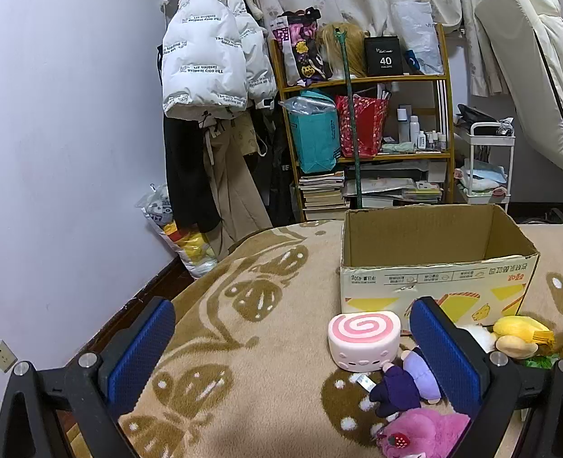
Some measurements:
Prompt: Depth of the spot at (385, 78) from the viewer?
Response: 916mm

Prompt: dist the spot at (492, 262) to the spot at (499, 277)?
Response: 29mm

Prompt: Determine whether the spot at (499, 277) is positioned at a distance of less than 200mm from the camera. (yes/no)
Response: No

Prompt: What distance separates the spot at (460, 358) from the camera?
Response: 65mm

Prompt: I need to know: is the spot at (271, 81) over 440mm from the camera? (yes/no)
Response: Yes

Prompt: Tell me the distance from the viewpoint to the spot at (492, 262).
Response: 234mm

Prompt: The spot at (271, 81) is how far from the spot at (385, 78)?
Response: 443mm

